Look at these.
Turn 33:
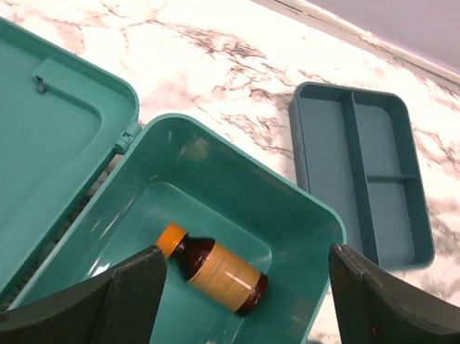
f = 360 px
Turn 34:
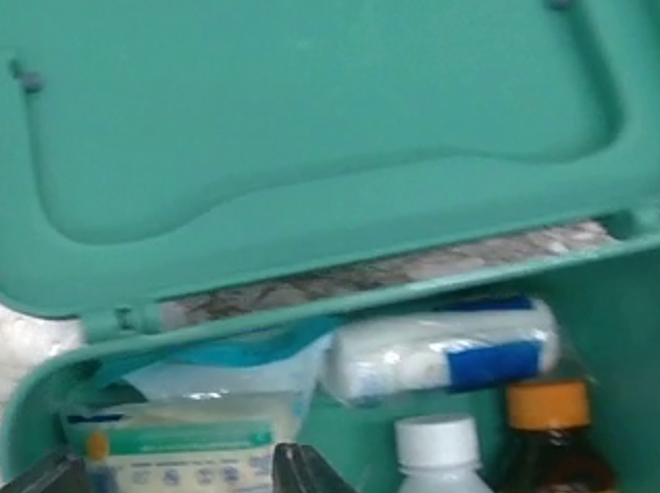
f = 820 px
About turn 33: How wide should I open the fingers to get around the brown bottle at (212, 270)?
about 40 mm
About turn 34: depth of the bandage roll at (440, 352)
about 301 mm
